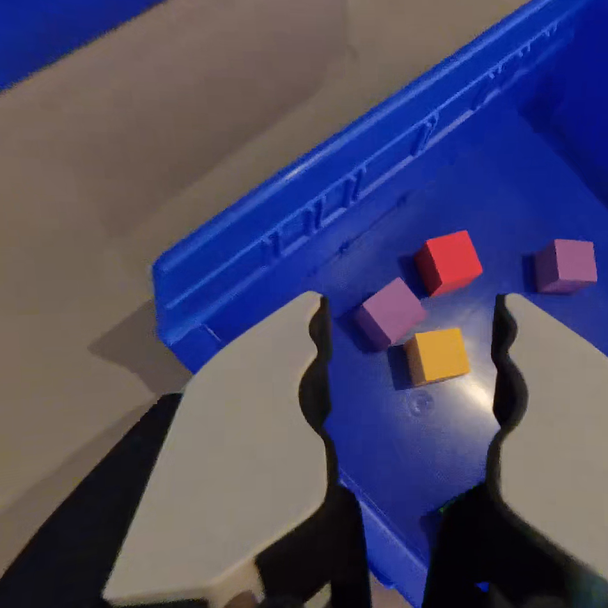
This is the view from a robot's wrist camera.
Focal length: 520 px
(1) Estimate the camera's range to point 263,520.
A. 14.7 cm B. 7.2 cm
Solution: B
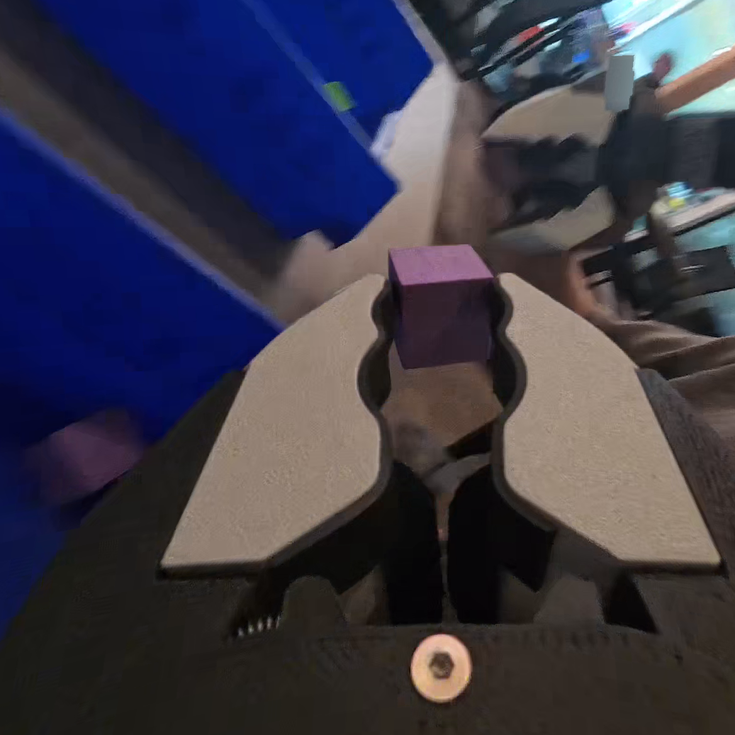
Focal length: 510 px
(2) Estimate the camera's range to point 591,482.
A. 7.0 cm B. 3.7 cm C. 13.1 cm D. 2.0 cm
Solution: A
